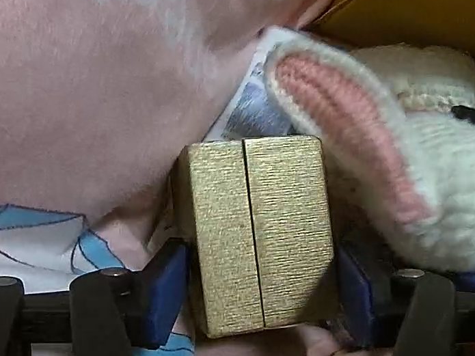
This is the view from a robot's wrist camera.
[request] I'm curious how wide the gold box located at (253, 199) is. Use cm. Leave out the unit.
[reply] 3.9
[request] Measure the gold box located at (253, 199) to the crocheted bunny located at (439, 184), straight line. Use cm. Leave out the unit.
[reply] 5.2
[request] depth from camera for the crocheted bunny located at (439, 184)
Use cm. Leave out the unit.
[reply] 13.7
